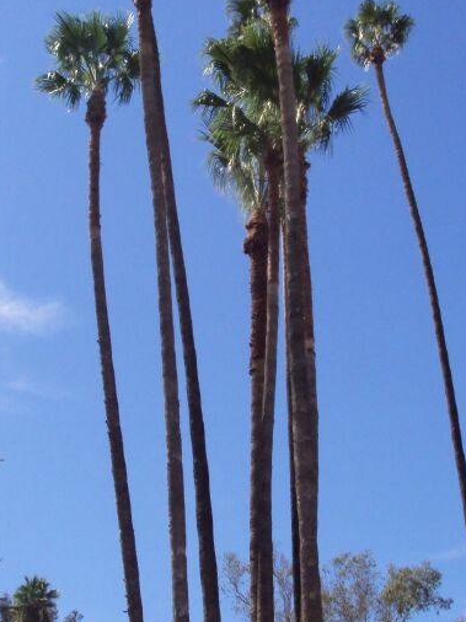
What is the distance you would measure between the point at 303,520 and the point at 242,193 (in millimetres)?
10734

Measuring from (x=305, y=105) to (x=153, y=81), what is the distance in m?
3.30

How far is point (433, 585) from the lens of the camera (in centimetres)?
3909

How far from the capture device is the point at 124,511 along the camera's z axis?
69.8 ft

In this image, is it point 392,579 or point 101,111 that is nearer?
point 101,111

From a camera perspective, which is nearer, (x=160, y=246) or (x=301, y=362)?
(x=301, y=362)

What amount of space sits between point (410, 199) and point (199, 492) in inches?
411

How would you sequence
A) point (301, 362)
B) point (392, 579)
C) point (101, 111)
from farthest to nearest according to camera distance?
point (392, 579) > point (101, 111) > point (301, 362)

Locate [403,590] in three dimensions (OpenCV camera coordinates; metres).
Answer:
(5.66, 9.17, 37.99)

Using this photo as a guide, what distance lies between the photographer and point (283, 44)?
61.4ft

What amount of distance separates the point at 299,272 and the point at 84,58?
10976 mm

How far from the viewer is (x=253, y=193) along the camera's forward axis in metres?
24.4

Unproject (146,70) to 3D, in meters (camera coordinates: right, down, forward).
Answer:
(-1.77, -4.94, 22.53)

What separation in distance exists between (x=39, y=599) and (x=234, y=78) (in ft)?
76.1

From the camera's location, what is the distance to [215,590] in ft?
66.2

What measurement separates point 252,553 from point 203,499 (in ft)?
4.63

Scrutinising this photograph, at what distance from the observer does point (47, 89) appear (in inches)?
1008

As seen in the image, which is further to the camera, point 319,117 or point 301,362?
point 319,117

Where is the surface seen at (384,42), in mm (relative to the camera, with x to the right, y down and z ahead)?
(4130, -7317, 29776)

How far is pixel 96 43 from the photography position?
25392 mm

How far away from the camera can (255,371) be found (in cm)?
2227

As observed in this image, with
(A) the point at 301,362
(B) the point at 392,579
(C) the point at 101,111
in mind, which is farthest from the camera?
(B) the point at 392,579

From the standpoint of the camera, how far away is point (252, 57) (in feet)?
74.5
